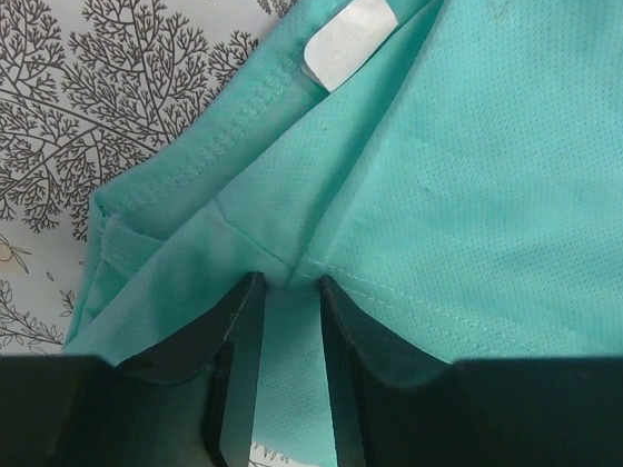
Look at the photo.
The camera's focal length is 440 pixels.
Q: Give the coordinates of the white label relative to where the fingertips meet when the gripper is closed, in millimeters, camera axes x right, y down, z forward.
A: (16, -73, -26)
